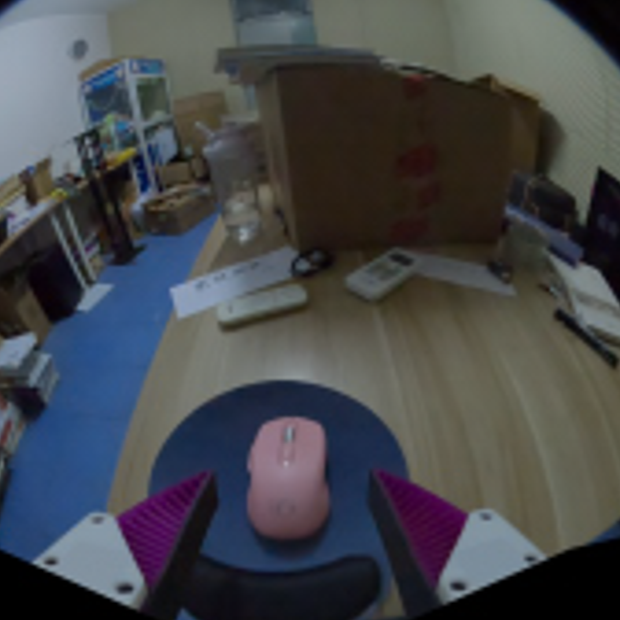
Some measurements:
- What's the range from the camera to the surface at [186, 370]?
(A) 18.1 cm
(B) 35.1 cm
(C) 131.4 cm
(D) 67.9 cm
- B
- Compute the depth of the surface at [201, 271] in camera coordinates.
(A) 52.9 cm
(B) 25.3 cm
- A
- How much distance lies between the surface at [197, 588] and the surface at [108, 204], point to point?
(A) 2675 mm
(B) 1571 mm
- A
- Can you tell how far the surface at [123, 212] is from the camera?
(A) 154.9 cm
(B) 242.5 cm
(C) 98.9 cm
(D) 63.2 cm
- B
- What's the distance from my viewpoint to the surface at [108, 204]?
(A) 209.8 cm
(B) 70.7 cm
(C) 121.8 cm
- A
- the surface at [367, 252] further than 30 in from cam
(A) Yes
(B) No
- B
